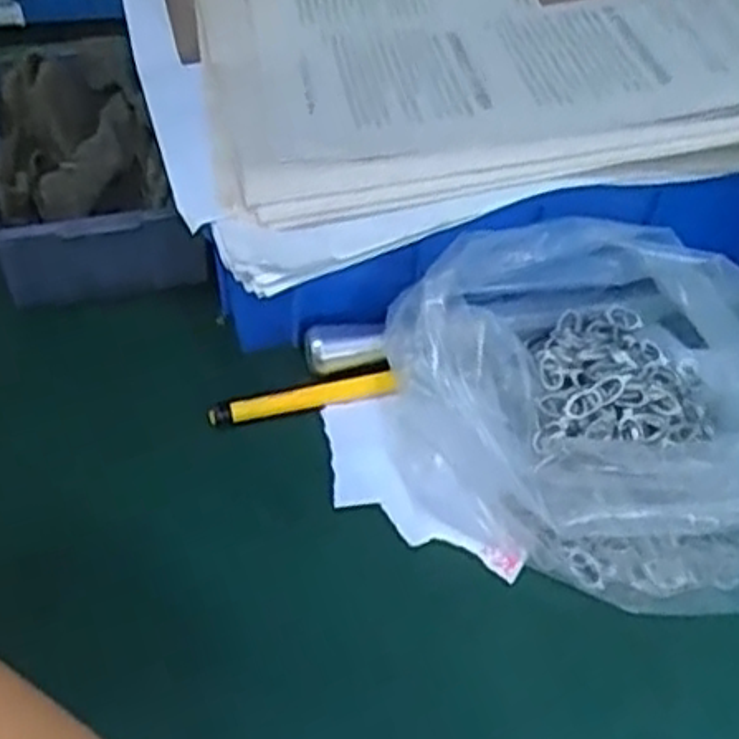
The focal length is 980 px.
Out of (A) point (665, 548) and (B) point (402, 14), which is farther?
(B) point (402, 14)

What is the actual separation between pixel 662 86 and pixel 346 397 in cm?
18.5

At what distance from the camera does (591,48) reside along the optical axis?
0.408m

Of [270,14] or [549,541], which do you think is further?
[270,14]

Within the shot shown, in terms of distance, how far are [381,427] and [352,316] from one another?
51 millimetres

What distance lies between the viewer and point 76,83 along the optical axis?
0.501 metres

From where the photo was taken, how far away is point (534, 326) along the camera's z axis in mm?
438

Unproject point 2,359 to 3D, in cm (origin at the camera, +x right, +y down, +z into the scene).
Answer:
(-16.3, -0.5, 44.1)

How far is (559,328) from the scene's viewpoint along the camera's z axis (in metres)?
0.435

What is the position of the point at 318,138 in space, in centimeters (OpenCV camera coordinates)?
(-2.0, -8.9, 37.1)

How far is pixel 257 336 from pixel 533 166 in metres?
0.149

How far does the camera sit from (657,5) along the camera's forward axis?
0.429 metres

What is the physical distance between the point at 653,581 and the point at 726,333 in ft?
0.374

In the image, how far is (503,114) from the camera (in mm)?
382

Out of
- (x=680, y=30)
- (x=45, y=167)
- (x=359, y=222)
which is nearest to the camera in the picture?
(x=359, y=222)

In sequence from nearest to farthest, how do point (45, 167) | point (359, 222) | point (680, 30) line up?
1. point (359, 222)
2. point (680, 30)
3. point (45, 167)

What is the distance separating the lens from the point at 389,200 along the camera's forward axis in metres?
0.361

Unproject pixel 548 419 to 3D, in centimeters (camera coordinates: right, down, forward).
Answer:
(7.1, 2.0, 39.3)

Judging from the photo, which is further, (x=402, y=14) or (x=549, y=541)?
(x=402, y=14)

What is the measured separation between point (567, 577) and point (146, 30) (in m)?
0.281

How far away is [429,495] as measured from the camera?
399 mm

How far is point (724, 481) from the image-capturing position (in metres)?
0.376

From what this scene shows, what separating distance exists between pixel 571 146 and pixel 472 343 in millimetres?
85
